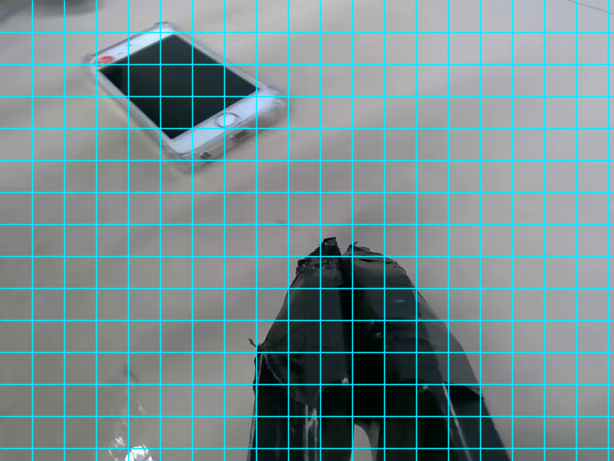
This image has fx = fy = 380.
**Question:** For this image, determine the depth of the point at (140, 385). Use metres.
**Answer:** 0.103 m

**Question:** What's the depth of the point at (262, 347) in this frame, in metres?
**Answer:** 0.069 m

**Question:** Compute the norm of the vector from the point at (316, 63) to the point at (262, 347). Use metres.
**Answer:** 0.167 m

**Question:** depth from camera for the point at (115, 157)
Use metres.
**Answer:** 0.176 m

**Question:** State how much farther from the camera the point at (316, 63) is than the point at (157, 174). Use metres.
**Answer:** 0.031 m

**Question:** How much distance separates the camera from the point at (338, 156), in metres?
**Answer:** 0.156 m

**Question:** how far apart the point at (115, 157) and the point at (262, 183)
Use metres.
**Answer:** 0.077 m

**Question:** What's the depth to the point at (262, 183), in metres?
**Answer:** 0.154 m

